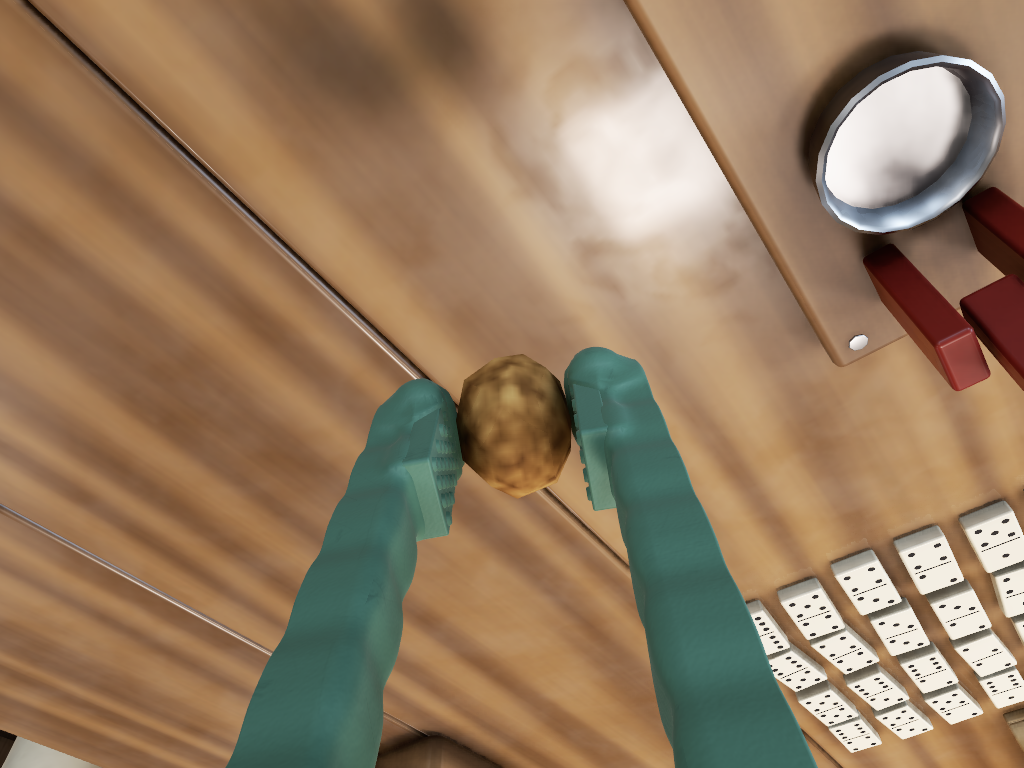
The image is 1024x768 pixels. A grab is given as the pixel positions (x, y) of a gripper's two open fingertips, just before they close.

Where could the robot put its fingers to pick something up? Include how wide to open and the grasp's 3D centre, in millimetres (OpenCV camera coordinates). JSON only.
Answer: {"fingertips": [[775, 189], [1022, 89]], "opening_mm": 78, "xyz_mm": [126, -80, 234]}

